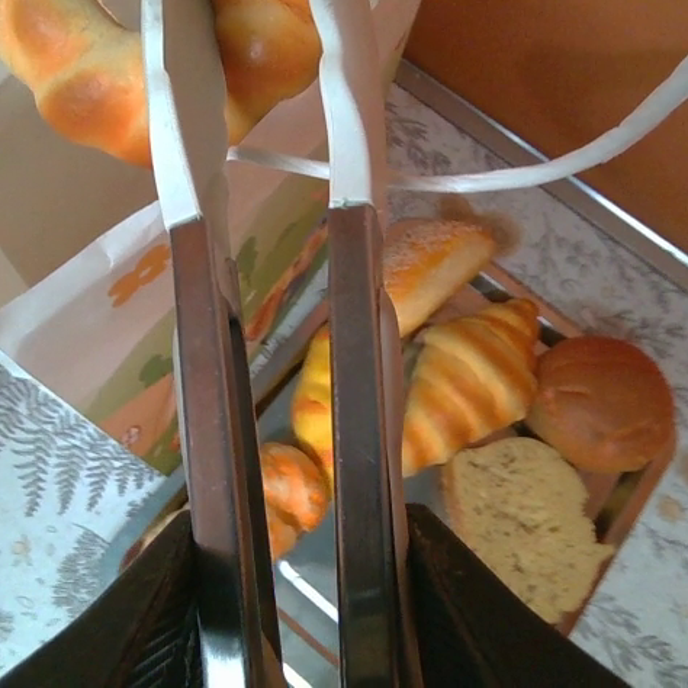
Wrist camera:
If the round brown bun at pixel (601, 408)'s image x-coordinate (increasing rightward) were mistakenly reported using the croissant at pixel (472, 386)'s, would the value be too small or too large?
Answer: too small
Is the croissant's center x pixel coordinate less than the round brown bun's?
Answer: yes
